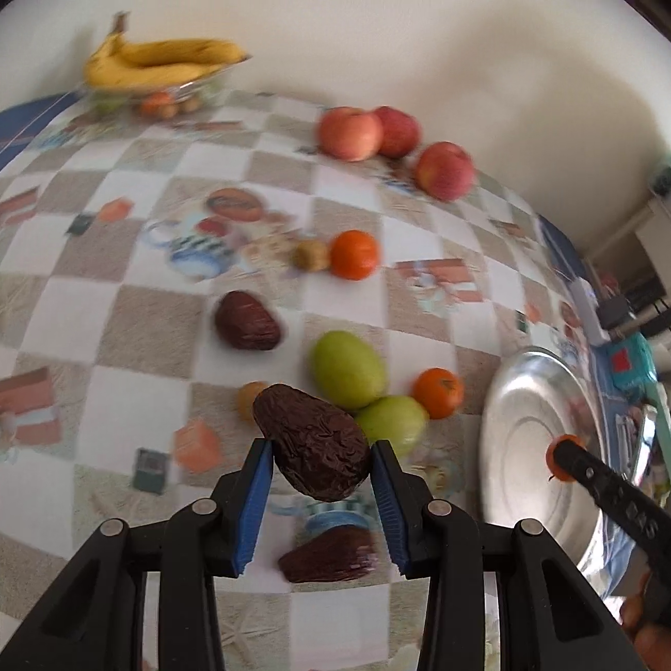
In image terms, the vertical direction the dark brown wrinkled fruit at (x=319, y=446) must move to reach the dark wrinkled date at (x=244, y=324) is up.
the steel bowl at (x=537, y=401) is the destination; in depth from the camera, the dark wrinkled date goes farther
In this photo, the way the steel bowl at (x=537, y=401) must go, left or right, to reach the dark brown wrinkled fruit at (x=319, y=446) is left.
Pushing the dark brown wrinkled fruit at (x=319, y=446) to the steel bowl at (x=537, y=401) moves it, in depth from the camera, farther
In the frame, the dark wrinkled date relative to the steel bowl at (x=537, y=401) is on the left.
